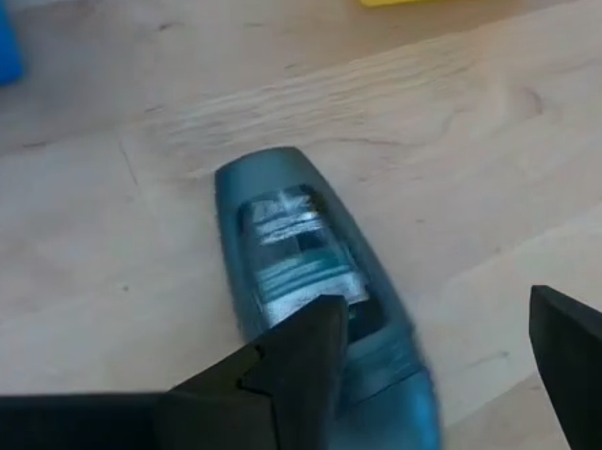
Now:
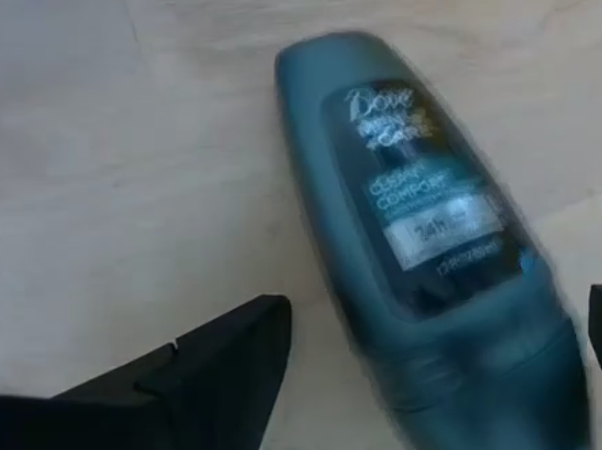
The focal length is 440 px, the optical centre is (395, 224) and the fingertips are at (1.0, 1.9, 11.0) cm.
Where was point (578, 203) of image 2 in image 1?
[488, 259]
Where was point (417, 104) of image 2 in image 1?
[313, 204]
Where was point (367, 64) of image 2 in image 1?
[282, 175]
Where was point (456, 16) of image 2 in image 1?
[377, 129]
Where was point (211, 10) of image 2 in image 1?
[184, 148]
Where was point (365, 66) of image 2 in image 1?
[280, 177]
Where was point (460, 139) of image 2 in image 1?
[352, 229]
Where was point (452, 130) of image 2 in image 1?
[346, 222]
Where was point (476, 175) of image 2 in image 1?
[353, 257]
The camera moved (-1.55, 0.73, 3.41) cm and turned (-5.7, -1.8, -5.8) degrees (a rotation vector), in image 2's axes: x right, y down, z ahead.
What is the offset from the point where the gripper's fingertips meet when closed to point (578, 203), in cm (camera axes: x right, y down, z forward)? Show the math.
Match in image 1: (488, 259)
Lens distortion: small
Corrected for the turn = (488, 259) rotated by (5.7, 1.8, 5.8) degrees = (500, 225)
Shift in x = 500 - 578 = -78 px
Pixels from centre = 500 - 395 = 105 px
Depth = (focal length * move right - pixels from centre * move ahead) / shift = (440 * (-1.55) - 105 * 3.41) / (-78) = (-682 - 358.05) / (-78) = -1040.05 / (-78) = 13.3 cm
Right of the camera = (x - centre x) * depth / focal length = (578 - 395) * 13.3 / 440 = 5.5 cm
Down from the camera = (y - centre y) * depth / focal length = (203 - 224) * 13.3 / 440 = -0.6 cm
Offset = (right, down, depth) - fingertips = (5.5, -0.6, 13.3) - (1.0, 1.9, 11.0) = (4.5, -2.5, 2.3) cm
Between the fingers? no
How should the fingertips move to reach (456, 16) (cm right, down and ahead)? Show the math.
Match in image 1: (377, 129)
Lens distortion: small
Corrected for the turn = (377, 129) rotated by (5.7, 1.8, 5.8) degrees = (403, 81)
Shift in y = 81 - 16 = 65 px
Pixels from centre = 81 - 224 = -143 px
Depth = (focal length * move down - pixels from centre * move ahead) / shift = (440 * 0.73 - (-143) * 3.41) / 65 = (321.2 - (-487.63)) / 65 = 808.83 / 65 = 12.4 cm
Right of the camera = (x - centre x) * depth / focal length = (456 - 395) * 12.4 / 440 = 1.7 cm
Down from the camera = (y - centre y) * depth / focal length = (16 - 224) * 12.4 / 440 = -5.9 cm
Offset = (right, down, depth) - fingertips = (1.7, -5.9, 12.4) - (1.0, 1.9, 11.0) = (0.7, -7.8, 1.4) cm
Between the fingers? no
